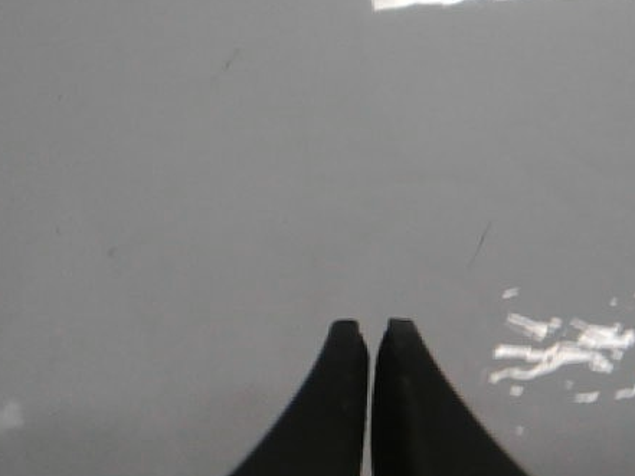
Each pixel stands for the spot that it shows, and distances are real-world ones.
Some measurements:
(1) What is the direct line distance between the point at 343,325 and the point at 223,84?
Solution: They're about 13.7 cm apart.
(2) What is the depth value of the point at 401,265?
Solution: The depth is 21.4 cm.
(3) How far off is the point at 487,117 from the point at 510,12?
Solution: Looks like 3.9 cm.
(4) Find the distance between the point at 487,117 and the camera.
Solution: Estimated at 22.1 cm.
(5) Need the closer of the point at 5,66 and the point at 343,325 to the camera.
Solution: The point at 343,325 sits closer.
